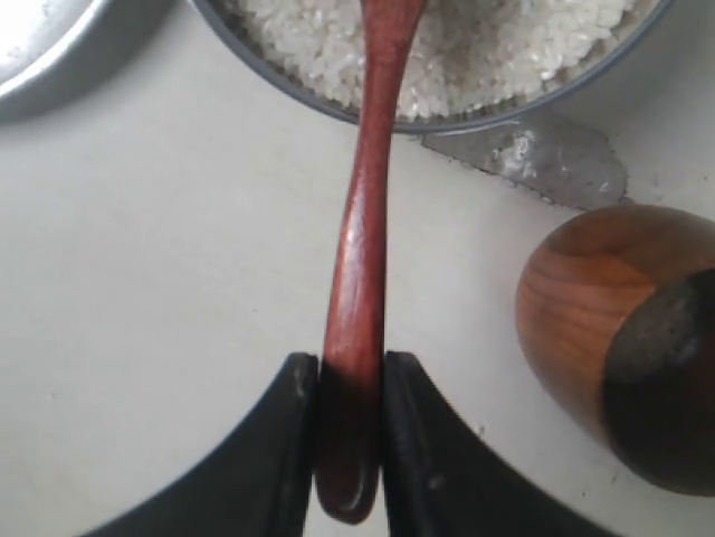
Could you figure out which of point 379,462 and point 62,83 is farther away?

point 62,83

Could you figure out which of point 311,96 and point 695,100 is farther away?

point 695,100

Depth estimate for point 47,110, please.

about 20.1 centimeters

